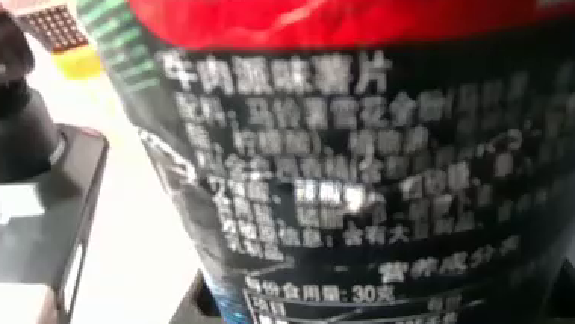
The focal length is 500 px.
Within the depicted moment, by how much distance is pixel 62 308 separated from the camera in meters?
0.420

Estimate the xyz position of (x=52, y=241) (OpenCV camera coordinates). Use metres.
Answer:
(-0.201, 0.069, 0.447)

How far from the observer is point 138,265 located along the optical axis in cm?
45.5

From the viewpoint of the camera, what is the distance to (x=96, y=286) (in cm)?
45.1

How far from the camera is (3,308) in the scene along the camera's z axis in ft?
1.300

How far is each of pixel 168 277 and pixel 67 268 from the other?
8.4 cm

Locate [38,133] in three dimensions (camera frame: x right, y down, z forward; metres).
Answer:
(-0.223, -0.025, 0.474)

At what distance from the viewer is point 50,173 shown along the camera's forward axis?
1.588ft

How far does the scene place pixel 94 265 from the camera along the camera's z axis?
0.468 m

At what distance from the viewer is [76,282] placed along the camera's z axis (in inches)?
17.72

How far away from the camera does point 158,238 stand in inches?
18.54

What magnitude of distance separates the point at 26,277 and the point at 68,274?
3.2 centimetres

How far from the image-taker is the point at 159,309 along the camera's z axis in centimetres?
41.7

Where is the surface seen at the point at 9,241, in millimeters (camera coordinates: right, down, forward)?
(-234, 68, 443)
